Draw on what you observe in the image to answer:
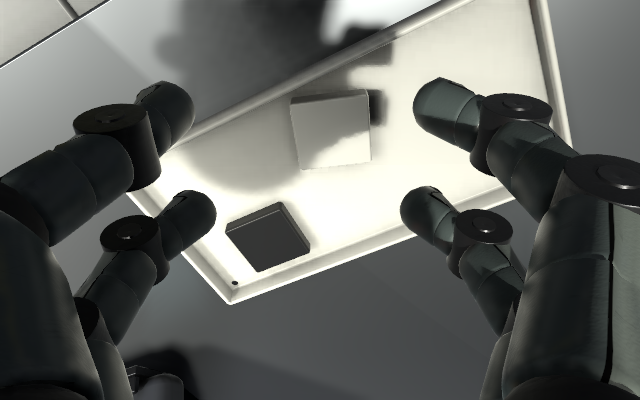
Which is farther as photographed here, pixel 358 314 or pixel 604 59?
pixel 358 314

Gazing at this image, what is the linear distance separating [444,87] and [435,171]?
20.5cm

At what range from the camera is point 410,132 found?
0.970ft

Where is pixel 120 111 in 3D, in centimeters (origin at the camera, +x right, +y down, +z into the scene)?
(-4.7, -2.1, 10.1)

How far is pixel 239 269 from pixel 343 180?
12.2cm

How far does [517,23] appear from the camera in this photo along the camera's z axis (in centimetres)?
25.6

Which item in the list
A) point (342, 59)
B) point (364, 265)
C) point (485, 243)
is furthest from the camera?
point (364, 265)

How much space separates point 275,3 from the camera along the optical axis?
25.1 cm

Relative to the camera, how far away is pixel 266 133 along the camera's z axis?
0.29 meters

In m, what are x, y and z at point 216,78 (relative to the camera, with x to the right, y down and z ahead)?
(-0.066, -0.077, 0.275)

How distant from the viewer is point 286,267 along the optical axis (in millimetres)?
365

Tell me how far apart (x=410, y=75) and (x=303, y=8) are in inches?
3.04

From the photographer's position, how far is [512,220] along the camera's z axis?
1.137 ft

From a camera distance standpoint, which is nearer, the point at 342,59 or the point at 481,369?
the point at 342,59

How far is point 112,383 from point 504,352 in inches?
3.22

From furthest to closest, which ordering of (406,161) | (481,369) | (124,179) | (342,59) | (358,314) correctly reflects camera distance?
(481,369) → (358,314) → (406,161) → (342,59) → (124,179)

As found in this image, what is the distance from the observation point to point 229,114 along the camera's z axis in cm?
27.1

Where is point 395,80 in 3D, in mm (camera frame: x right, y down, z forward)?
(48, -76, 275)

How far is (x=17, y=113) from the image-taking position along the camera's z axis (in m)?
0.29

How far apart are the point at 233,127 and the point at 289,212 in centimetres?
8.0

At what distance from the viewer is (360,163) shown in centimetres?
29.7

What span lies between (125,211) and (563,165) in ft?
1.05

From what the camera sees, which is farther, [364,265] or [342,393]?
[342,393]
